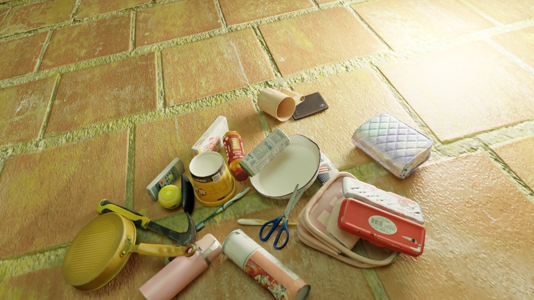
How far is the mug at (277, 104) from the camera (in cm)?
126.1
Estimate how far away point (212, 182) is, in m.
0.98
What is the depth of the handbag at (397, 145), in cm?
106.4
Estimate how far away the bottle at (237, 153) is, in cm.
112.7
